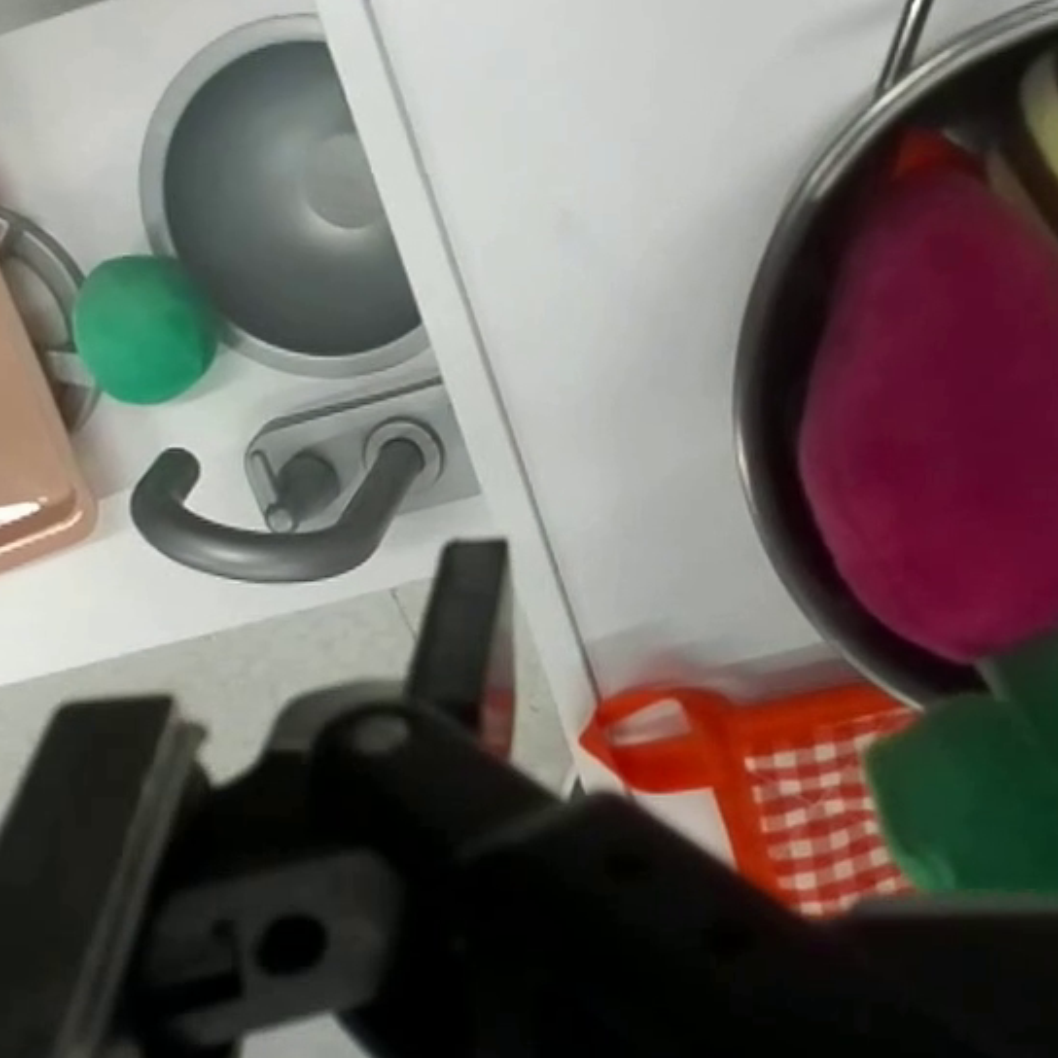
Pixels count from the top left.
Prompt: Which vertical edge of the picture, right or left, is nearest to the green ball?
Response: left

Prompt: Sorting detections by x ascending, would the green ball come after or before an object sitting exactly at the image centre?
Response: before

